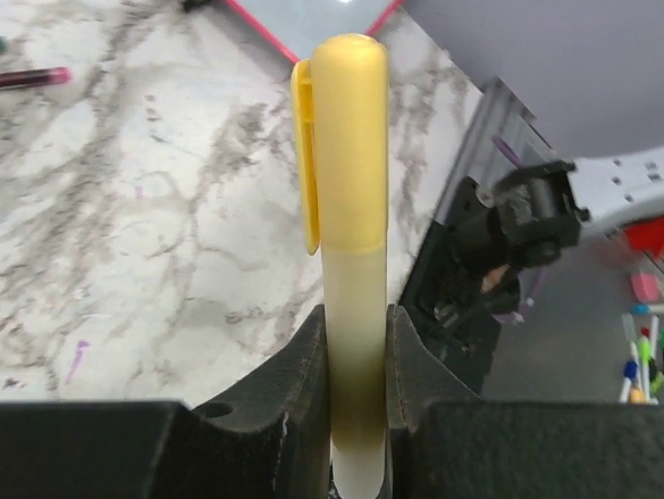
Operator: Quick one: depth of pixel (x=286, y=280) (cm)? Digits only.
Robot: 41.3
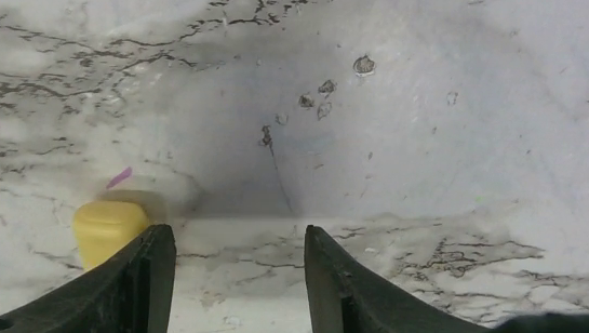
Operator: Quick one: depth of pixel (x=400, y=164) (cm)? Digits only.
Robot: 15.3
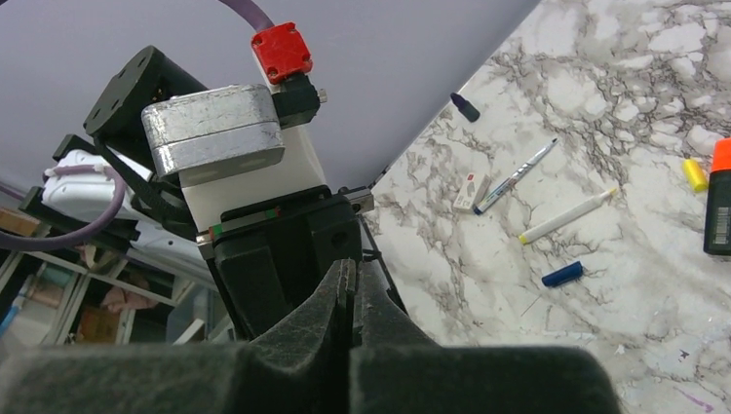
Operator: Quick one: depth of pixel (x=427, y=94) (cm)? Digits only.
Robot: 77.4
